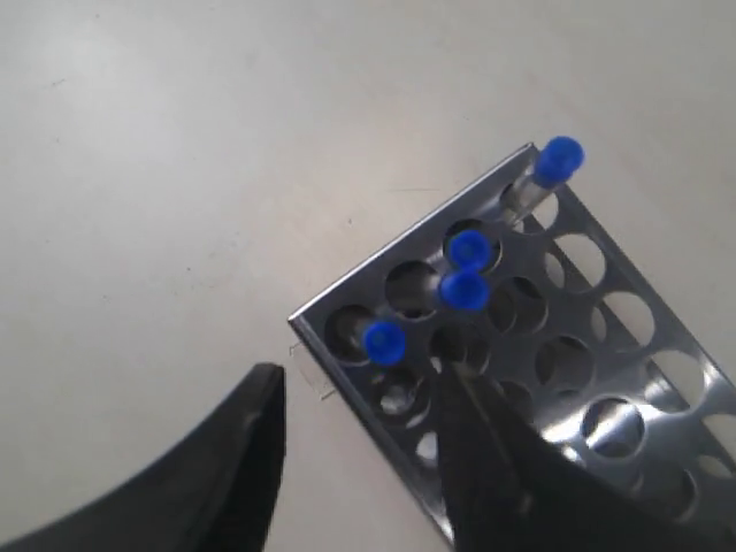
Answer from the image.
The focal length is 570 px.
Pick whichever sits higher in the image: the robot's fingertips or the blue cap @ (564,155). the blue cap @ (564,155)
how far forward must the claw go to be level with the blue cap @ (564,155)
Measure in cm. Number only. 6.1
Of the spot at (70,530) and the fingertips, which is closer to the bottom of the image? the spot at (70,530)
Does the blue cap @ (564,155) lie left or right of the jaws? right
